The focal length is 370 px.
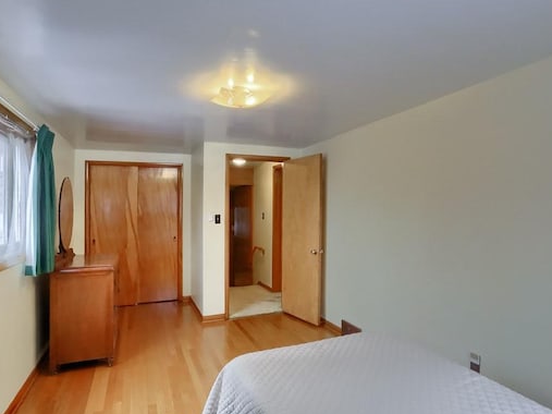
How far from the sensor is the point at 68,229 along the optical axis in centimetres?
384

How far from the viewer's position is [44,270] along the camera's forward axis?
2687 mm

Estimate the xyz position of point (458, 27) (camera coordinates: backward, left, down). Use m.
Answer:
(-1.52, -0.77, -0.76)

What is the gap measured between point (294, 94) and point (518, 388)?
2184 millimetres

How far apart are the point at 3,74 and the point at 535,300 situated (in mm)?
3194

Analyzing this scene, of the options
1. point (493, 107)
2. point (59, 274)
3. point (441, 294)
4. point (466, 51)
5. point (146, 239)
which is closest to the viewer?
point (466, 51)

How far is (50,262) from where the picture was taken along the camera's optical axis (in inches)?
110

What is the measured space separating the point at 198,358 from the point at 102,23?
2.71 m

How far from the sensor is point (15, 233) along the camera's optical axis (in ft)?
8.42

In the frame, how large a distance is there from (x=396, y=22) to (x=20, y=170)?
8.49 ft

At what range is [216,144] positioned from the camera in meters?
4.25

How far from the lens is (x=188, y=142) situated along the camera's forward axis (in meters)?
4.21

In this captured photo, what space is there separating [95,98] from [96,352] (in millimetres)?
2029

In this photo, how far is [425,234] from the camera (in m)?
2.68

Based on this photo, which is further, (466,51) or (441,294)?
(441,294)

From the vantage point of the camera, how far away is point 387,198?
310cm

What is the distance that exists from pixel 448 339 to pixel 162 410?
6.49ft

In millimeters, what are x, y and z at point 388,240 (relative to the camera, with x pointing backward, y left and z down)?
(-3077, -955, 282)

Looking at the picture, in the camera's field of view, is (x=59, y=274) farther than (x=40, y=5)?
Yes

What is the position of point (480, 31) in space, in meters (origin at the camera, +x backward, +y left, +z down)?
(-1.55, -0.88, -0.76)

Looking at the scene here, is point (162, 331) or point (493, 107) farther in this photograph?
point (162, 331)

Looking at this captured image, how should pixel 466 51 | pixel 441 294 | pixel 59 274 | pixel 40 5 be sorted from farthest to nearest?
pixel 59 274 > pixel 441 294 > pixel 466 51 > pixel 40 5

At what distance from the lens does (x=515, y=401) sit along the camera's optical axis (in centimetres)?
136
